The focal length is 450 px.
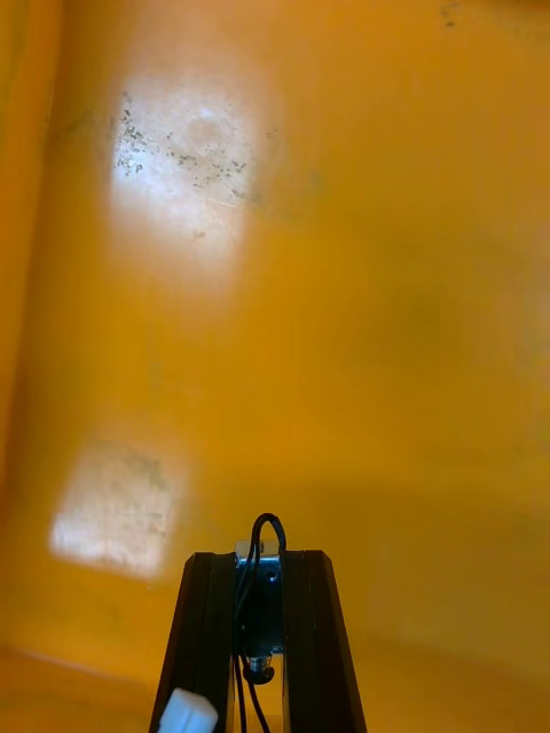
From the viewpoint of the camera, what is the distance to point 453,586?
16.7cm

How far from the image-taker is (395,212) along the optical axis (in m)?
0.138

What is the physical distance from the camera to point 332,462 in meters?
0.158

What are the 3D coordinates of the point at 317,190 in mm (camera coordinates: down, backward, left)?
(-51, -138, -17)

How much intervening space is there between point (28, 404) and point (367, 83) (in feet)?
0.502

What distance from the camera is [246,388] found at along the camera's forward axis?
154 mm

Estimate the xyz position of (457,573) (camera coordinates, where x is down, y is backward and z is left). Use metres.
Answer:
(0.081, -0.166, -0.072)

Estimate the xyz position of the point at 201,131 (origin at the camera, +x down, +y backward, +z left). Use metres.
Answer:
(-0.068, -0.136, 0.019)

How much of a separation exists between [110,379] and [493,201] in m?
0.136

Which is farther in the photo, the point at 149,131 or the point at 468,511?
the point at 468,511

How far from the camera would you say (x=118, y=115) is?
0.137 meters

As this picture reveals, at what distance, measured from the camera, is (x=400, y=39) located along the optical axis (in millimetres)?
128

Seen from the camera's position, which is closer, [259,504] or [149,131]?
[149,131]

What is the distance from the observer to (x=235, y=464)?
160 millimetres

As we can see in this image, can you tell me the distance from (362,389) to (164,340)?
6.9 cm

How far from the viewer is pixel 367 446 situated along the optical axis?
0.512 ft

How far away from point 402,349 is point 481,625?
4.50 inches

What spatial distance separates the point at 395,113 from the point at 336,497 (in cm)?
12.7

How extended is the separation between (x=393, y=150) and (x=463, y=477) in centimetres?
11.1

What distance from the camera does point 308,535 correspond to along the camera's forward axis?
166 mm
